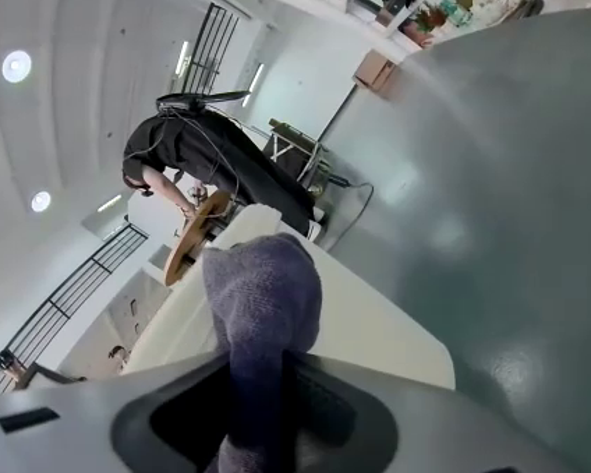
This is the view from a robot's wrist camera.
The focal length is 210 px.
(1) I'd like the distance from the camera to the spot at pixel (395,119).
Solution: 1.22 m.
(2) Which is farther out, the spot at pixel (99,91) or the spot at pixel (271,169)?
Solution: The spot at pixel (99,91).
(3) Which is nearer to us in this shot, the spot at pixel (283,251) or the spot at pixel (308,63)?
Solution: The spot at pixel (283,251).
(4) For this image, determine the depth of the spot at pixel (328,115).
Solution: 4.93 m.
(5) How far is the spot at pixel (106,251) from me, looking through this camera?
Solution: 4.23 m.
